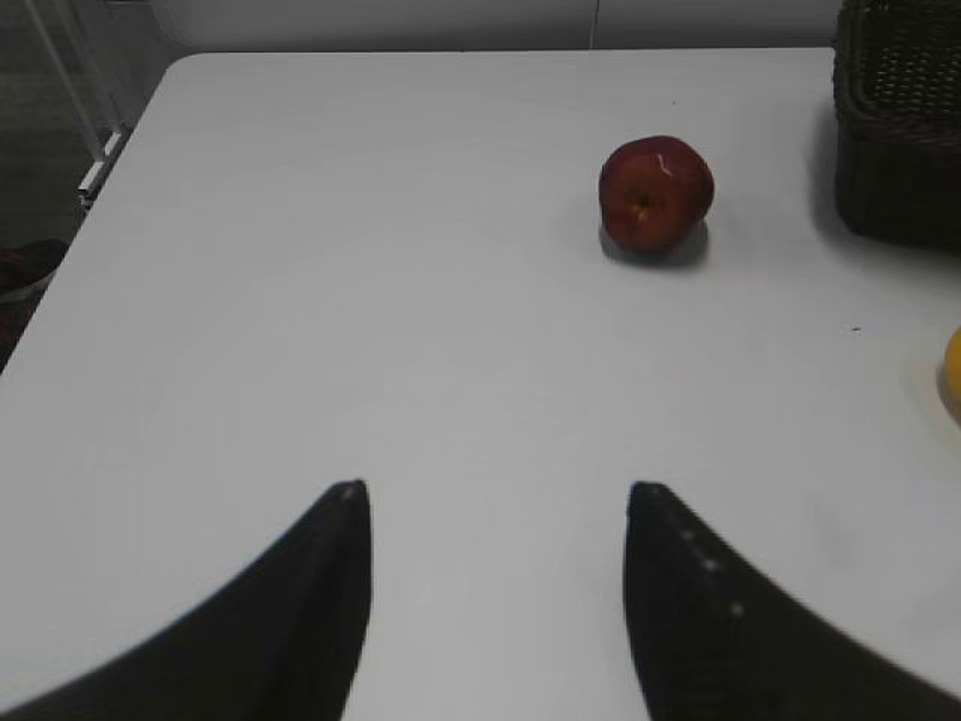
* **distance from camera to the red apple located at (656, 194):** 45.8 centimeters.
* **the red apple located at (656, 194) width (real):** 7.2 centimeters.
